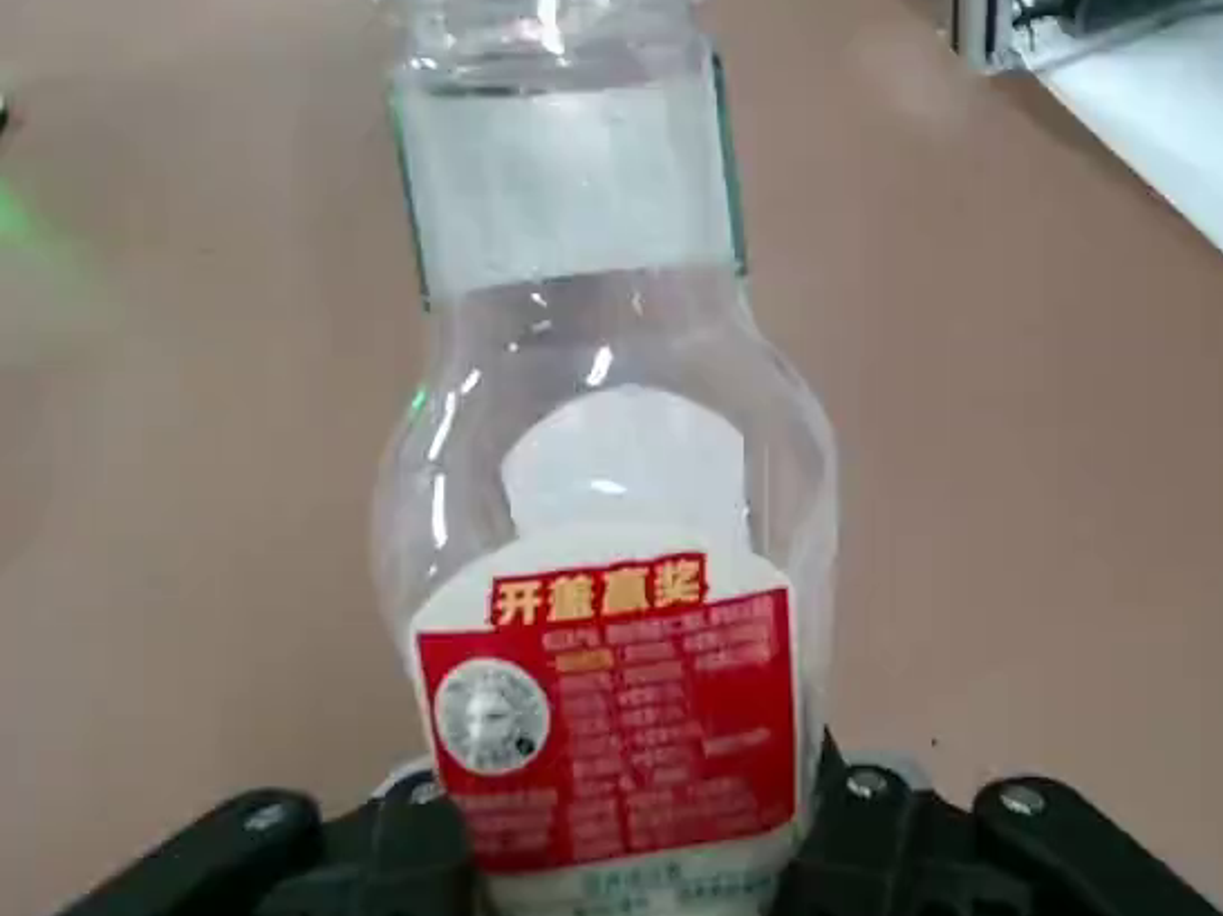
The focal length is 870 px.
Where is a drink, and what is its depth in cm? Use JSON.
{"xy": [592, 458], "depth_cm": 9.5}
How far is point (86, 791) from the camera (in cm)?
47.5
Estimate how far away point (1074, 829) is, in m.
0.093
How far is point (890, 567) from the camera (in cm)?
46.2
